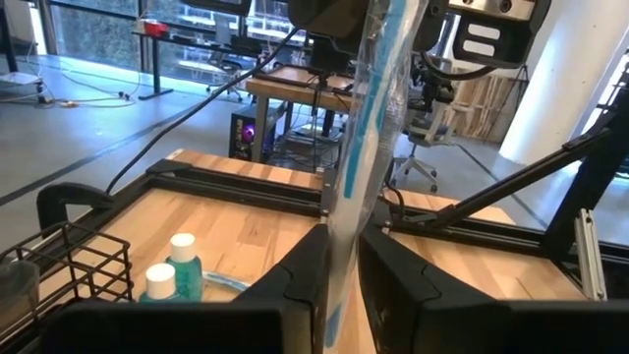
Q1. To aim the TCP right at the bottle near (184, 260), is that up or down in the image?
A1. Down.

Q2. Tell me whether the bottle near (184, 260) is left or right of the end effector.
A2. Left.

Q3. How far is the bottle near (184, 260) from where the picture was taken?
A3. 30.5 cm.

